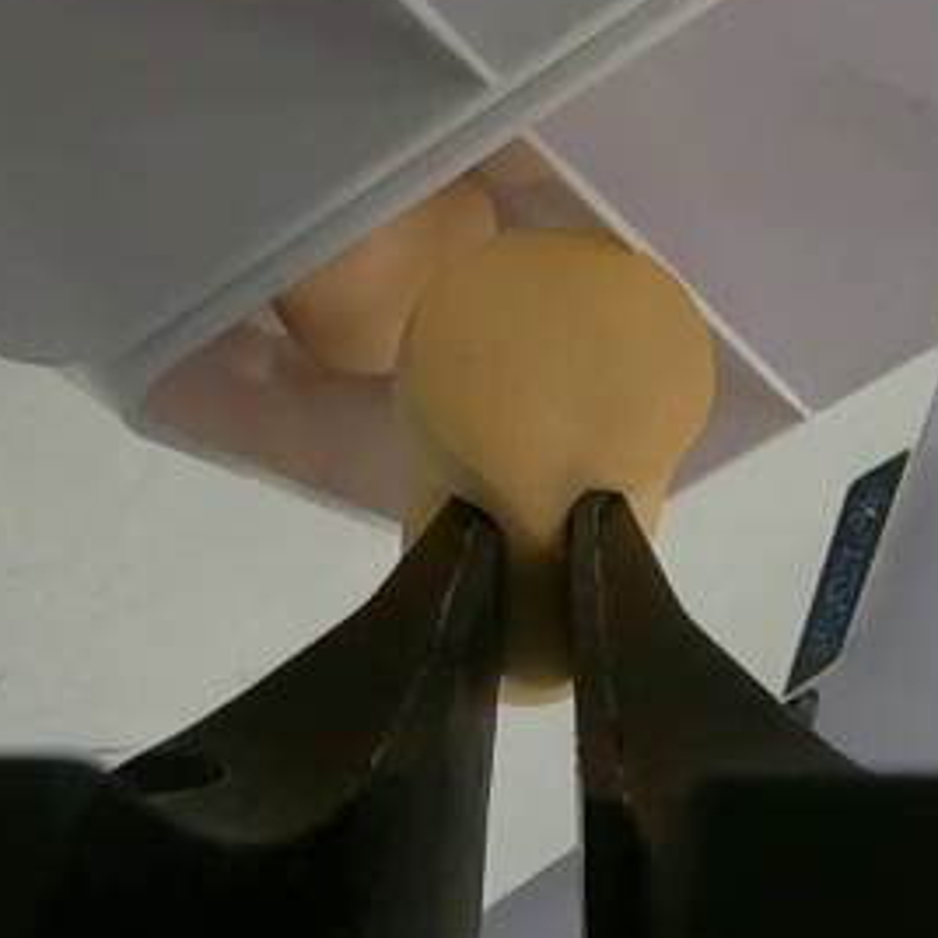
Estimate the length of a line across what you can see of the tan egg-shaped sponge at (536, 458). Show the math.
True span ~ 2.8 cm
Endpoints: (396, 393), (656, 514)
Apparent span = sqrt((656 - 396)**2 + (514 - 393)**2) = 287 px
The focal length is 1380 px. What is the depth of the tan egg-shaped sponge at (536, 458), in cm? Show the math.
Depth = focal length * true span / apparent span = 1380 * 2.8 / 287 = 13.5 cm
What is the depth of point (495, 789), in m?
0.405
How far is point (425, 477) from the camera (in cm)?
13.7
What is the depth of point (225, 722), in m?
0.084
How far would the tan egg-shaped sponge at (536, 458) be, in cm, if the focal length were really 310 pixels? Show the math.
Depth = focal length * true span / apparent span = 310 * 2.8 / 287 = 3.0 cm
